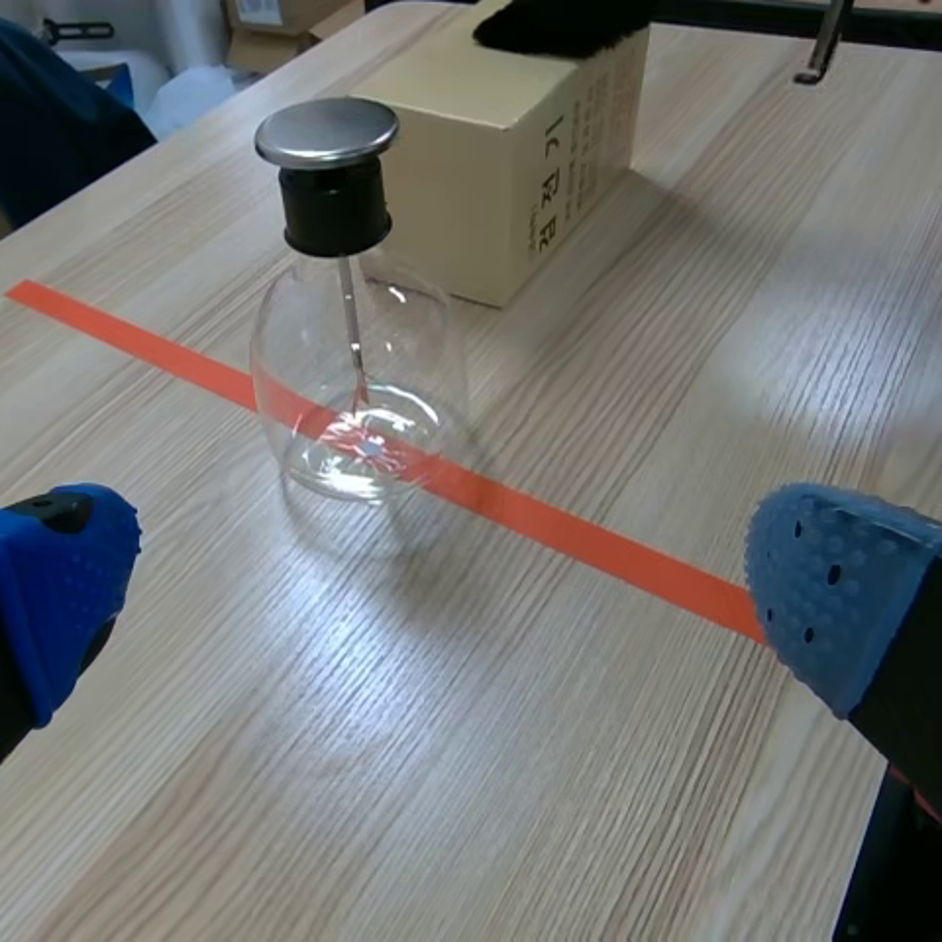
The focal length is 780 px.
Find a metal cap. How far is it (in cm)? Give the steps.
Pixel: (330, 132)
Edge pixels: (256, 134), (397, 134)
Size in the image = 397 - 256 = 141 px
Physical size: about 4.7 cm
Distance from the camera = focal length * physical size / size in the image = 780 * 4.7 / 141 = 26.0 cm
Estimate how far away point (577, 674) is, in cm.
28.4
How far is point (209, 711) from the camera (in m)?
0.291
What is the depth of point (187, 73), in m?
2.266
